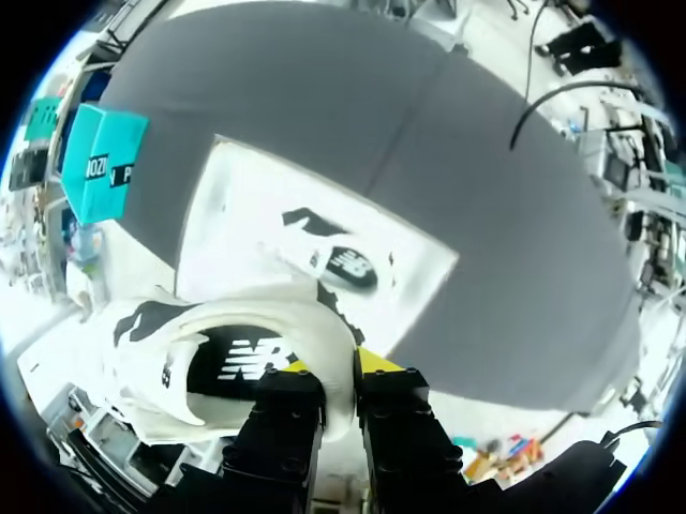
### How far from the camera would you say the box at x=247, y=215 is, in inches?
12.3 in

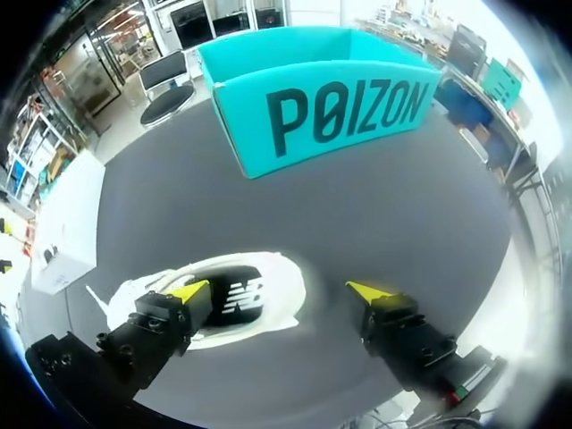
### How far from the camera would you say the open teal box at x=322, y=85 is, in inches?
6.8 in

